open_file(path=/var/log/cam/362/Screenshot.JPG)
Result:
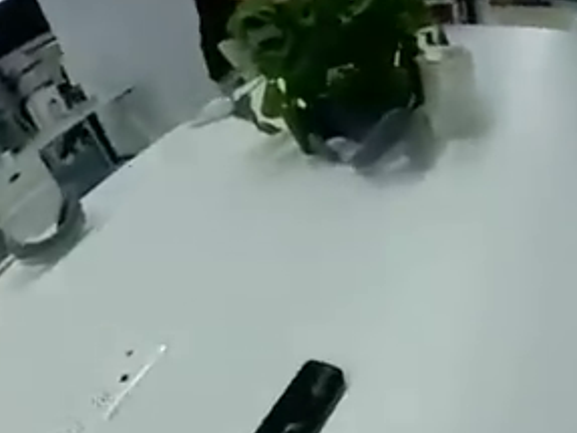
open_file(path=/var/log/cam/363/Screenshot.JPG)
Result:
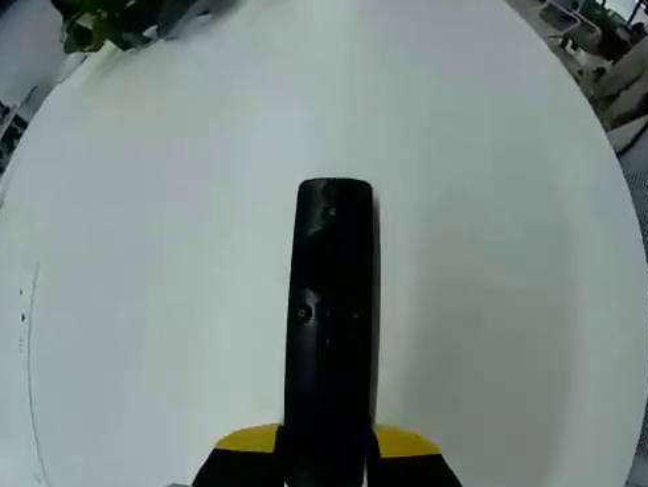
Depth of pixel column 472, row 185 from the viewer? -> about 5.9 in
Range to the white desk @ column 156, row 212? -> about 6.7 in
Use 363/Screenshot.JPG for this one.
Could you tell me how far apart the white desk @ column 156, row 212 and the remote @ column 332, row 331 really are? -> about 5.8 in
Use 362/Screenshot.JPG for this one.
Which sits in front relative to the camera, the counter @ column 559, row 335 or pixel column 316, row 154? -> the counter @ column 559, row 335
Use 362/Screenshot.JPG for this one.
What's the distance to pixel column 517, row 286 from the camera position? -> about 13.5 in
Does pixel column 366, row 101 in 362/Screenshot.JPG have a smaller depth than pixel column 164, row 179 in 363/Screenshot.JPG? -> nope
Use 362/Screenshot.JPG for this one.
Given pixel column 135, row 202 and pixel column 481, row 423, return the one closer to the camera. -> pixel column 481, row 423
